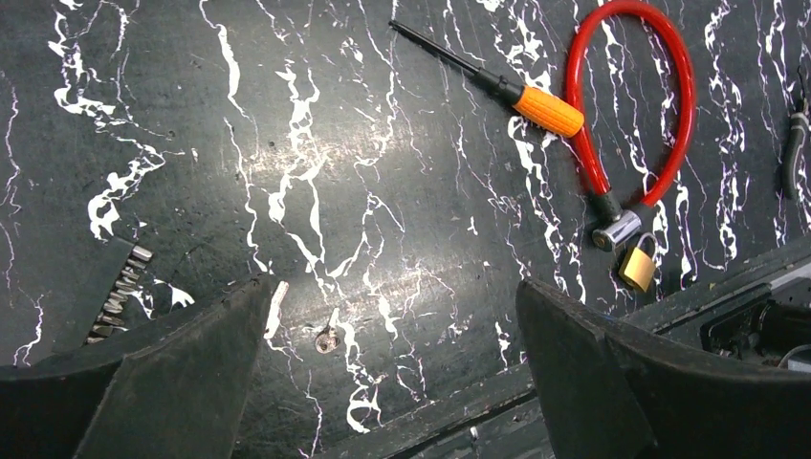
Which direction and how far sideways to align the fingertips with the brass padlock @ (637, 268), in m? My estimate is 0.237 m to the right.
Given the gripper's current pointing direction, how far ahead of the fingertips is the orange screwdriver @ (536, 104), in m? Close to 0.224 m.
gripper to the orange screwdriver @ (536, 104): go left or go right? Hmm, right.
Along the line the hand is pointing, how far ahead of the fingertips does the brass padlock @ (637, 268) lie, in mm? Around 149 mm to go.
